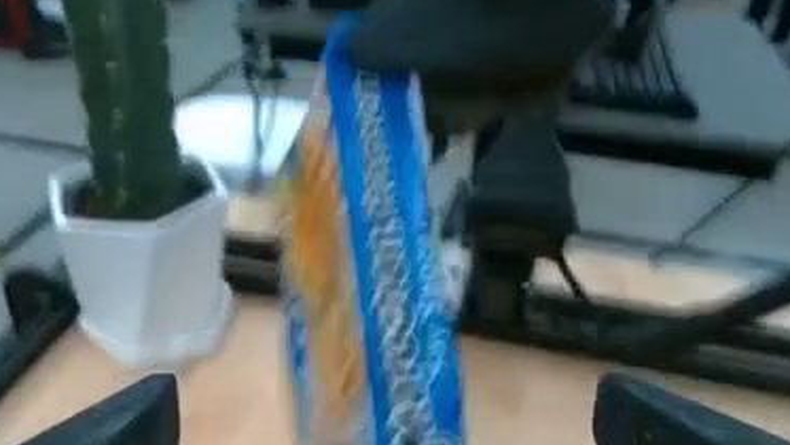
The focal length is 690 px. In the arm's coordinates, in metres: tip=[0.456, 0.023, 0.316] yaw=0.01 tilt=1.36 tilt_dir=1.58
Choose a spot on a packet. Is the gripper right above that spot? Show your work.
Packet: pixel (365, 310)
Where the gripper would land: below the picture
Gap right in the picture ≈ -0.002 m
Gap up in the picture ≈ 0.052 m
Picture right, in the arm's axes = (cos(yaw), sin(yaw)) = (cos(0.01), sin(0.01)) = (1.000, 0.010)
Picture up, in the arm's axes = (-sin(yaw), cos(yaw)) = (-0.010, 1.000)
Move = gap right * picture right + gap up * picture up = -0.002 * (1.000, 0.010) + 0.052 * (-0.010, 1.000) = (-0.003, 0.052) m
Goal = tip + move = (0.456, 0.023) + (-0.003, 0.052) = (0.453, 0.075) m
Distance to move = sqrt((-0.003)^2 + 0.052^2) = 0.052 m
Lined up (within 0.02 m)? 0.052 >= 0.02, so no
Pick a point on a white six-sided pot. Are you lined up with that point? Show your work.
White six-sided pot: pixel (145, 265)
Where the gripper would land: below the picture
Gap right in the picture ≈ -0.144 m
Gap up in the picture ≈ 0.357 m
Picture right, in the arm's axes = (cos(yaw), sin(yaw)) = (cos(0.01), sin(0.01)) = (1.000, 0.010)
Picture up, in the arm's axes = (-sin(yaw), cos(yaw)) = (-0.010, 1.000)
Move = gap right * picture right + gap up * picture up = -0.144 * (1.000, 0.010) + 0.357 * (-0.010, 1.000) = (-0.148, 0.356) m
Goal = tip + move = (0.456, 0.023) + (-0.148, 0.356) = (0.308, 0.379) m
Distance to move = sqrt((-0.148)^2 + 0.356^2) = 0.386 m
Lined up (within 0.02 m)? 0.386 >= 0.02, so no
